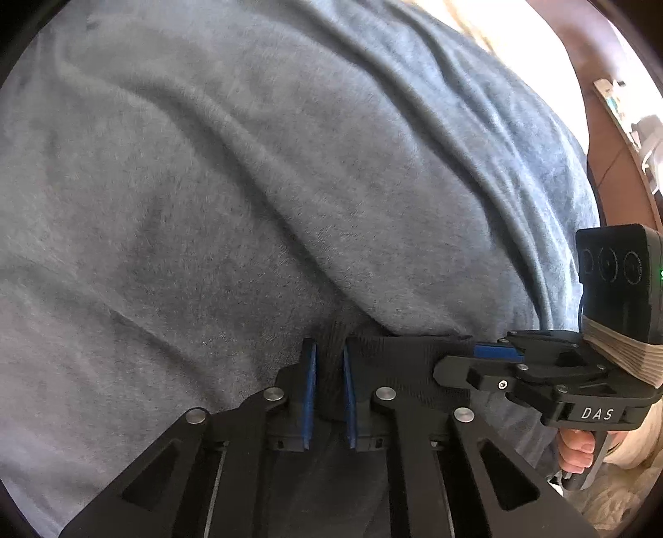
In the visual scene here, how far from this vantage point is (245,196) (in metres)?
0.093

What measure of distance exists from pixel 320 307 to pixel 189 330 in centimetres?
5.6

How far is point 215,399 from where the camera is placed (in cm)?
9.1

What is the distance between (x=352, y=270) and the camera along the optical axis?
0.112m

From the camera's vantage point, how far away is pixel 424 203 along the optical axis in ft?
0.436

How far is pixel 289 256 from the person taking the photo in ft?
0.334

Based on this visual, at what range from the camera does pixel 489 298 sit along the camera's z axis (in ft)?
0.481

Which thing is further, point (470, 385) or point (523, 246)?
point (523, 246)

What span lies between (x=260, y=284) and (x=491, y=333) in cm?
15.1

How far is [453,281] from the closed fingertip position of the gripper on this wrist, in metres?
0.081

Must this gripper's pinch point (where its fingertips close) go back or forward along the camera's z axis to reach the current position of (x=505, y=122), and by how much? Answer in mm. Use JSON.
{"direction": "forward", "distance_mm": 43}

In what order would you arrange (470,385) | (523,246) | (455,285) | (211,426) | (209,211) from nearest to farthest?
1. (211,426)
2. (209,211)
3. (470,385)
4. (455,285)
5. (523,246)

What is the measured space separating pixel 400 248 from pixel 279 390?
0.285 ft

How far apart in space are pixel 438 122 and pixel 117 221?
0.615 ft

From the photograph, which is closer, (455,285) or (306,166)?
(306,166)

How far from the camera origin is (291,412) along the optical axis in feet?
0.237

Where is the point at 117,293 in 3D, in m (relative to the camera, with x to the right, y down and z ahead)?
(-0.082, 0.005, 0.074)

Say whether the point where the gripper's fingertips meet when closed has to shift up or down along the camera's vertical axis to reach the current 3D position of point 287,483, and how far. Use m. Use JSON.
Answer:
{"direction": "down", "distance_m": 0.069}

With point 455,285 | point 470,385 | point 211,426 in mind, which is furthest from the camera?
point 455,285

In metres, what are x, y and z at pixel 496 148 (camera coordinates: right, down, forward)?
(0.147, -0.116, 0.165)

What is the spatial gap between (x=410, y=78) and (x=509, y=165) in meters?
0.118

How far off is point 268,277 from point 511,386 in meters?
0.124

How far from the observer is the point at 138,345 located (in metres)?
0.080

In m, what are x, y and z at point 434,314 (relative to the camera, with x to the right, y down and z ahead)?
(0.058, 0.019, 0.131)

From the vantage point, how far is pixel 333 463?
10.6 centimetres

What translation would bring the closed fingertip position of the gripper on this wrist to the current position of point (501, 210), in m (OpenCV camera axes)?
(0.131, -0.088, 0.024)

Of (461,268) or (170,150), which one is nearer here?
(170,150)
